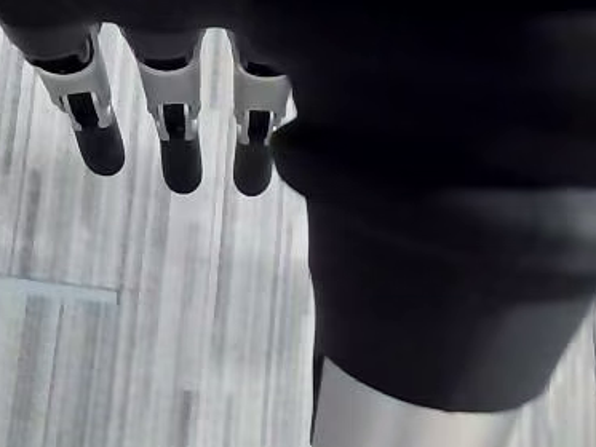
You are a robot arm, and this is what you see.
(1) What is the depth value of the spot at (253, 393)?
Options: 569.0 cm | 142.9 cm | 285.2 cm | 71.6 cm
Solution: 71.6 cm
(2) What depth would a depth sensor at the camera report for the spot at (111, 423)?
Options: 59.5 cm | 112.1 cm
Solution: 59.5 cm
(3) Measure the straight-line distance from the spot at (171, 364) to the spot at (369, 248).
Options: 127.0 cm | 64.2 cm | 32.5 cm
Solution: 64.2 cm
(4) Give me the direct distance from the spot at (138, 377) to the spot at (253, 393).
Options: 131.5 cm | 67.9 cm | 35.1 cm | 18.1 cm
Solution: 18.1 cm
(5) What's the distance from my viewpoint to the spot at (307, 83)?
Options: 6.4 cm | 3.3 cm
Solution: 6.4 cm
(6) How far back from the lens is the spot at (138, 377)?
Options: 62.1 cm | 101.0 cm | 266.7 cm | 164.1 cm
Solution: 62.1 cm
(7) How far away from the viewer does the spot at (299, 112) sit?
Options: 27.7 cm | 17.5 cm | 11.0 cm | 7.0 cm
Solution: 7.0 cm
(8) Can you tell if the spot at (171, 364) is closer to the camera than the spot at (369, 248)?
Options: Yes | No
Solution: No
